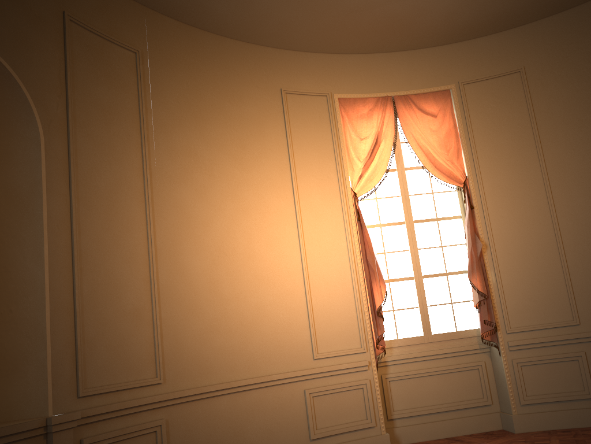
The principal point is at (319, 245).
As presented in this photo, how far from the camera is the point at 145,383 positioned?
3790mm

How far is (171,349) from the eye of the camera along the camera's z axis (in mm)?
4061

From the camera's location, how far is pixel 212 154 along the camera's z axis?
479cm

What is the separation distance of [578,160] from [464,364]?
243 centimetres

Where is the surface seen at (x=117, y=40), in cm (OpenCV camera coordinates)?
(-167, -170, 424)

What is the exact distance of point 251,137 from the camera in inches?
201

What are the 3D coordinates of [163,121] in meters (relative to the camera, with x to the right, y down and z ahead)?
(-1.36, -1.09, 4.49)

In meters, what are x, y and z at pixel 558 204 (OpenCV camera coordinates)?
(2.48, -0.42, 5.31)

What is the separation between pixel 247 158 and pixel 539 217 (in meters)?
3.08

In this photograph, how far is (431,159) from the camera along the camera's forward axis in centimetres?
559

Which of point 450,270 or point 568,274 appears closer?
point 568,274

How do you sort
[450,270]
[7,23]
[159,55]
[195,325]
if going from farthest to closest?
1. [450,270]
2. [159,55]
3. [195,325]
4. [7,23]

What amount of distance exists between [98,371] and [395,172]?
3715mm

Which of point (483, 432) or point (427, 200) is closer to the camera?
point (483, 432)

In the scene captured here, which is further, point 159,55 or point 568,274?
point 568,274

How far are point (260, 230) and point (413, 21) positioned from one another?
273cm

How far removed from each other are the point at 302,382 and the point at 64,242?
7.98 feet

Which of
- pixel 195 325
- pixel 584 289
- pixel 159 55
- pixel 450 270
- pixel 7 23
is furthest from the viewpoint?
pixel 450 270

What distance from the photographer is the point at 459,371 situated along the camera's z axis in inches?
214

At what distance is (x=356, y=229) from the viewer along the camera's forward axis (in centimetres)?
537

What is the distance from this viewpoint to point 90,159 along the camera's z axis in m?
3.81

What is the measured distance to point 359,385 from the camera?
197 inches

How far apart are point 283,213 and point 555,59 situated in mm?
3370
